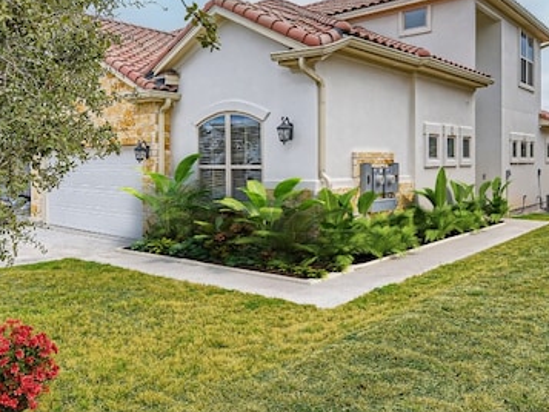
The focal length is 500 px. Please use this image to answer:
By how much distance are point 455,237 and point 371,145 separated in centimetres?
347

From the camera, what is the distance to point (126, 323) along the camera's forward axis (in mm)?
6151

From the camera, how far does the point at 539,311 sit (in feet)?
20.7

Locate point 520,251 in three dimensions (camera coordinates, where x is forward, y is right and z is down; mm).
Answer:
(10559, 5059, 899)

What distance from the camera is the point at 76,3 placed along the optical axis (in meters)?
3.92

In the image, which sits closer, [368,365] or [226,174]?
[368,365]

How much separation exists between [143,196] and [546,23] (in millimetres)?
16999

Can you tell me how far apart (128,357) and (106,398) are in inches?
34.0

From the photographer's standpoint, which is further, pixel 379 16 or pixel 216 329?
pixel 379 16

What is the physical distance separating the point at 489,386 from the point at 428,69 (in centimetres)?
956

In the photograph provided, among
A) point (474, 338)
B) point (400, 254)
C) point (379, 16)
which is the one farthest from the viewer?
point (379, 16)

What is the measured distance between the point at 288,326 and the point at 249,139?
5.37 metres

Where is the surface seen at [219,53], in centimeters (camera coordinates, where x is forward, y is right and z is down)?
(1063, -122, -337)

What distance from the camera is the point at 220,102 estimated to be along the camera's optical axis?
10.8 meters

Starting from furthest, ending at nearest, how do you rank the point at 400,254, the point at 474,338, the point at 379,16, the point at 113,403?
the point at 379,16
the point at 400,254
the point at 474,338
the point at 113,403

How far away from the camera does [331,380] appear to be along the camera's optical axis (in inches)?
177

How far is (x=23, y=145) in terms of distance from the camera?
149 inches

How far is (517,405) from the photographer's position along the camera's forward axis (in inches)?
159

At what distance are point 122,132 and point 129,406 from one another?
970cm

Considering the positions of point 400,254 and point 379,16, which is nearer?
point 400,254

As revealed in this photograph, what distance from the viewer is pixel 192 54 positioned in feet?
36.8

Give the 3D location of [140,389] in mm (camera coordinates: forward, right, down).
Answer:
(4392, -1151, 1558)

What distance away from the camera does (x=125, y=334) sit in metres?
5.78
